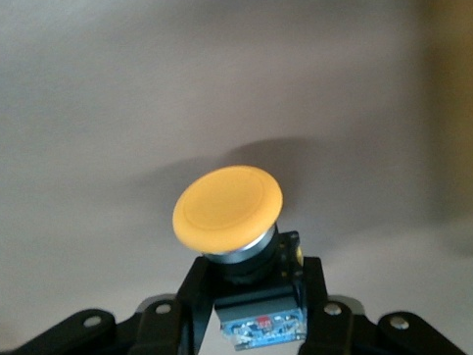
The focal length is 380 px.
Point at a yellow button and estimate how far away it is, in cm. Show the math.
Location: (231, 204)
Edge pixels: (176, 235), (277, 184)
Apparent size = √((277 - 176)² + (235 - 184)²) = 113 px
Physical size ≈ 4.3 cm
Distance = focal length · physical size / apparent size = 380 · 4.3 / 113 = 14.5 cm
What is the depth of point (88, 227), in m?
0.183
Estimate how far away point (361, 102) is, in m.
0.165
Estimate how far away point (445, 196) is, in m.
0.192
